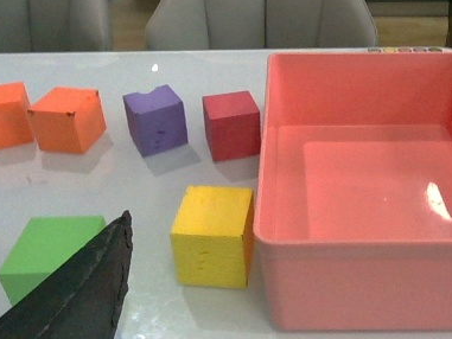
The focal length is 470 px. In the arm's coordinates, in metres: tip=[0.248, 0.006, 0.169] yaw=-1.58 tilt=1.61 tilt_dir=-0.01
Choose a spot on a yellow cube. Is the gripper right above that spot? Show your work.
Yellow cube: at (212, 234)
Spot straight below the gripper: below the picture
Error right in the picture ≈ -0.061 m
Error up in the picture ≈ 0.211 m
Picture right, in the arm's axes = (cos(yaw), sin(yaw)) = (cos(-1.58), sin(-1.58)) = (-0.009, -1.000)
Picture up, in the arm's axes = (-sin(yaw), cos(yaw)) = (1.000, -0.009)
Move = error right · picture right + error up · picture up = -0.061 · (-0.009, -1.000) + 0.211 · (1.000, -0.009) = (0.212, 0.059) m
Goal = tip + move = (0.248, 0.006) + (0.212, 0.059) = (0.460, 0.065) m
Distance to move = √(0.212² + 0.059²) = 0.220 m
Lined up (within 0.02 m)? 0.220 ≥ 0.02, so no
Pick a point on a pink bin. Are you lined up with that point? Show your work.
Pink bin: at (400, 282)
Spot straight below the gripper: below the picture
Error right in the picture ≈ 0.077 m
Error up in the picture ≈ 0.162 m
Picture right, in the arm's axes = (cos(yaw), sin(yaw)) = (cos(-1.58), sin(-1.58)) = (-0.009, -1.000)
Picture up, in the arm's axes = (-sin(yaw), cos(yaw)) = (1.000, -0.009)
Move = error right · picture right + error up · picture up = 0.077 · (-0.009, -1.000) + 0.162 · (1.000, -0.009) = (0.161, -0.078) m
Goal = tip + move = (0.248, 0.006) + (0.161, -0.078) = (0.409, -0.072) m
Distance to move = √(0.161² + (-0.078)²) = 0.179 m
Lined up (within 0.02 m)? 0.179 ≥ 0.02, so no
